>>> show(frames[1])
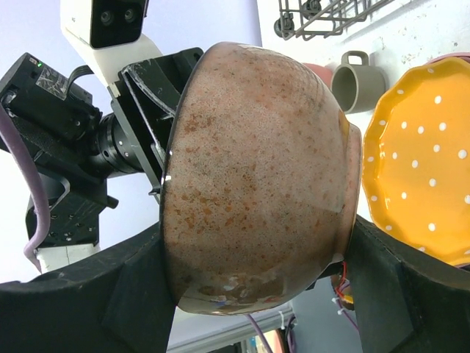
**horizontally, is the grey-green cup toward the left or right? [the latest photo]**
Right

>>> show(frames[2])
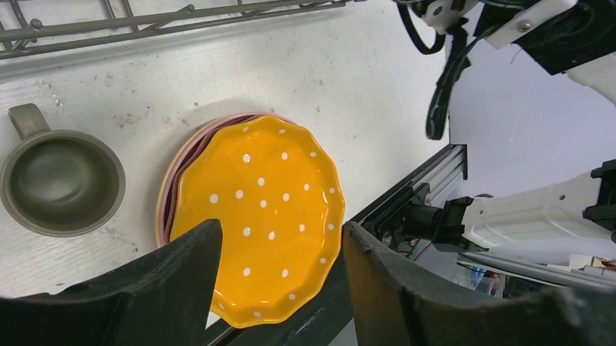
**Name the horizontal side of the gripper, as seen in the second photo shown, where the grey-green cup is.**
Left

